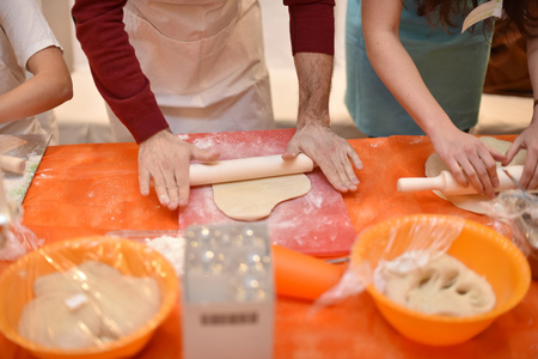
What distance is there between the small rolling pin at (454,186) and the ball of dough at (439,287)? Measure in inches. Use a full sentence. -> The ball of dough at (439,287) lies at a distance from the small rolling pin at (454,186) of about 10.9 inches.
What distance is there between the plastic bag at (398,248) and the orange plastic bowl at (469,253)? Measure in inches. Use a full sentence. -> The orange plastic bowl at (469,253) lies at a distance from the plastic bag at (398,248) of about 4.0 inches.
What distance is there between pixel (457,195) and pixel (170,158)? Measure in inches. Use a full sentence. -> Pixel (170,158) lies at a distance from pixel (457,195) of about 20.0 inches.
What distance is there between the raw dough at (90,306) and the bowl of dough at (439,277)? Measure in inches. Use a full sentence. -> The bowl of dough at (439,277) lies at a distance from the raw dough at (90,306) of about 18.7 inches.
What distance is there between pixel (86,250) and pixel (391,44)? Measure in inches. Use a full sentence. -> Pixel (391,44) lies at a distance from pixel (86,250) of about 27.8 inches.
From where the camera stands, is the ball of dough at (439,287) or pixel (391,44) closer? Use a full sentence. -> Of the ball of dough at (439,287) and pixel (391,44), nearest the camera position is the ball of dough at (439,287).
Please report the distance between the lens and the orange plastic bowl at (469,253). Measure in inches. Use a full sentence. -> By my estimate, the orange plastic bowl at (469,253) is 42.6 inches from the camera.
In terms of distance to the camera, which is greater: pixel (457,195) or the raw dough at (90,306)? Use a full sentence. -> Between pixel (457,195) and the raw dough at (90,306), the greater distance from the camera belongs to pixel (457,195).
